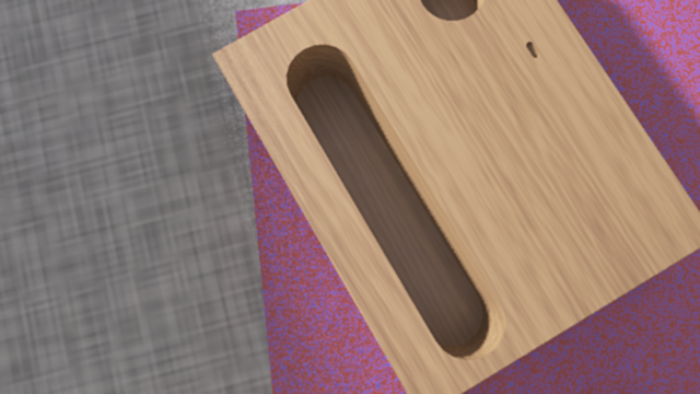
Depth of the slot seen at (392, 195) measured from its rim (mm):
49
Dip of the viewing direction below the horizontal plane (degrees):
82
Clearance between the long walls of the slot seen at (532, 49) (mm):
4
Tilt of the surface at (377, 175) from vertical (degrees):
90
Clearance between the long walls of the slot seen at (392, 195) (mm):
37
